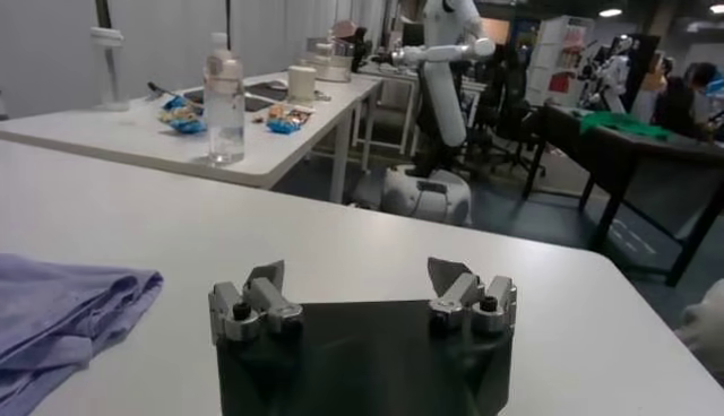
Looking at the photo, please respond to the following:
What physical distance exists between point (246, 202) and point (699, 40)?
28.597 feet

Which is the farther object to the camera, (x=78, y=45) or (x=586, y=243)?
(x=586, y=243)

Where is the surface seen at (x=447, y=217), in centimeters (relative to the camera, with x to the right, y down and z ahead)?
(48.9, 3.3, 225.9)

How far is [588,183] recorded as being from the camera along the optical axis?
301.8cm

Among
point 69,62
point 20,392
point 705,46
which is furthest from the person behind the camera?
point 705,46

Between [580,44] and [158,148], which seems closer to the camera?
[158,148]

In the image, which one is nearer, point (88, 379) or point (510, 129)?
point (88, 379)

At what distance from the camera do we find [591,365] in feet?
1.215

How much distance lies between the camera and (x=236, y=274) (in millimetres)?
424

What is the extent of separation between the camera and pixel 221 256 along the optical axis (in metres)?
0.452

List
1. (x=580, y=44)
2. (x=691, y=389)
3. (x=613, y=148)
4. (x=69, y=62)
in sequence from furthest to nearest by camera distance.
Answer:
(x=580, y=44) → (x=613, y=148) → (x=69, y=62) → (x=691, y=389)

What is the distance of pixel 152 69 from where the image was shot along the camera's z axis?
2.157 meters

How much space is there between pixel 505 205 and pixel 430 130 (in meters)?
0.924

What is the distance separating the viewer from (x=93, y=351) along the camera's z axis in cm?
30.9

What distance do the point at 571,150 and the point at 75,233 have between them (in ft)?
8.349

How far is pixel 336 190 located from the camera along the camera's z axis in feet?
6.547

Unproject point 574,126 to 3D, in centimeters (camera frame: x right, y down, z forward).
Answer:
(128.6, -53.2, 230.2)

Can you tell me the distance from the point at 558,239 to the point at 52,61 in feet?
9.577

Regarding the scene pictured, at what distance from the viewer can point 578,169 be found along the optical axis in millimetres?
3855

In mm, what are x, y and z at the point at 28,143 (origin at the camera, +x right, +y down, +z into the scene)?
(-665, -136, 733)

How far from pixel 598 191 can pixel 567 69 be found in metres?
1.788

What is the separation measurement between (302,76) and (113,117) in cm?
60.4

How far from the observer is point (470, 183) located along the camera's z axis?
10.769ft
